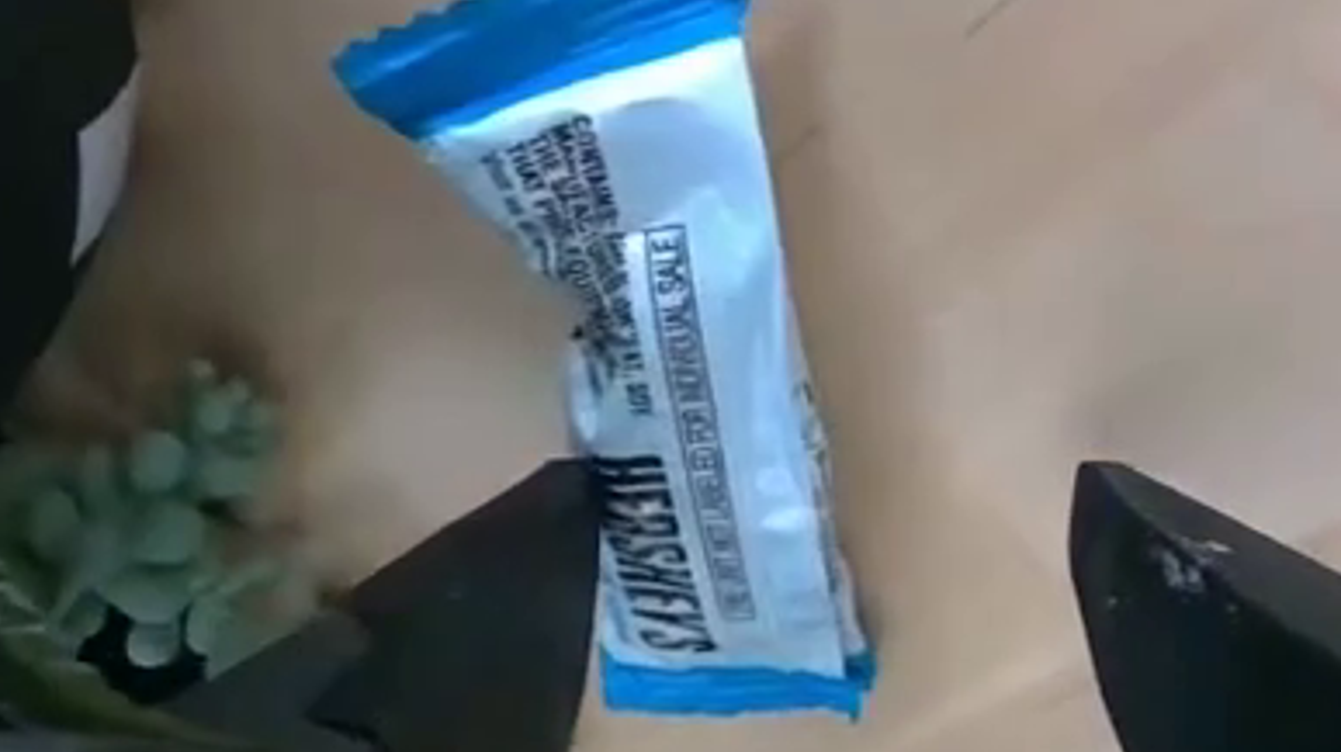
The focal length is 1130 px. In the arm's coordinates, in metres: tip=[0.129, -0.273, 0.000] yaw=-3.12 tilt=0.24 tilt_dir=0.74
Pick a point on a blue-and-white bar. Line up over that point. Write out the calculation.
Blue-and-white bar: at (663, 317)
Going straight down, the gripper lands at: (850, 511)
Error right in the image ~ -0.017 m
Error up in the image ~ 0.022 m
Image right, in the arm's axes = (cos(yaw), sin(yaw)) = (cos(-3.12), sin(-3.12)) = (-1.000, -0.022)
Image up, in the arm's axes = (-sin(yaw), cos(yaw)) = (0.022, -1.000)
Move = error right * image right + error up * image up = -0.017 * (-1.000, -0.022) + 0.022 * (0.022, -1.000) = (0.017, -0.022) m
Target = tip + move = (0.129, -0.273) + (0.017, -0.022) = (0.146, -0.295) m
Distance to move = sqrt(0.017**2 + (-0.022)**2) = 0.028 m
Lined up to begin with (within 0.02 m)? 0.028 >= 0.02, so no
